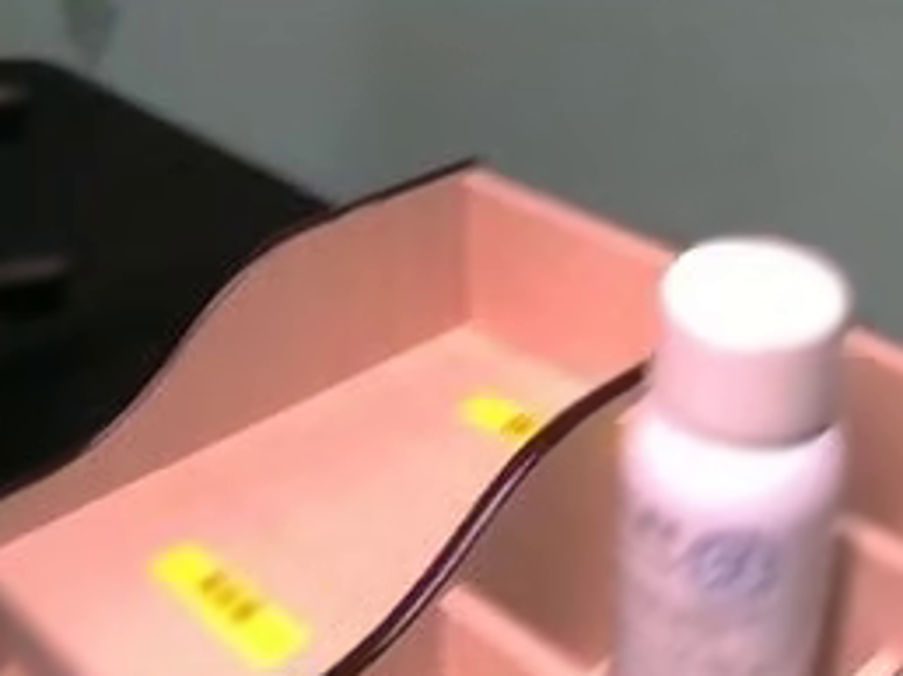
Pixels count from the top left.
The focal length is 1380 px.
<question>What's the white cap's width (centimetres)? A rough figure will do. Leave out the unit.</question>
<answer>3</answer>
